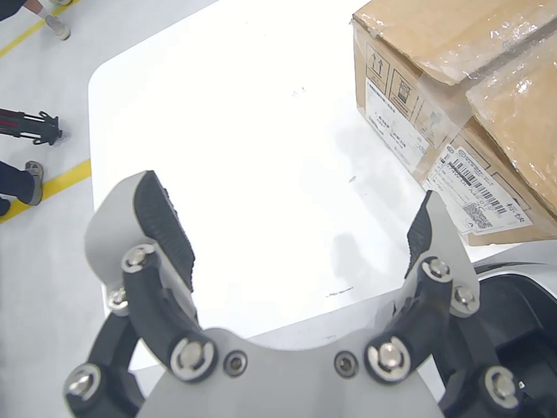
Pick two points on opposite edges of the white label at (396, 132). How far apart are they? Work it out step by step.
True size: about 9.3 cm
Opposite edges: (366, 100), (421, 159)
Size in pixels = sqrt((421 - 366)^2 + (159 - 100)^2) = 81 px
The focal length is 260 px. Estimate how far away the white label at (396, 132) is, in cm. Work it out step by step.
Distance = focal length * true size / size in pixels = 260 * 9.3 / 81 = 29.9 cm
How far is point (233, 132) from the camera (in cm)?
42.1
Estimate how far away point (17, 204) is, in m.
1.354
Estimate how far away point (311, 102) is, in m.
0.403
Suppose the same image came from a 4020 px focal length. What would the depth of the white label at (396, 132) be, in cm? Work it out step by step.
Distance = focal length * true size / size in pixels = 4020 * 9.3 / 81 = 461.6 cm
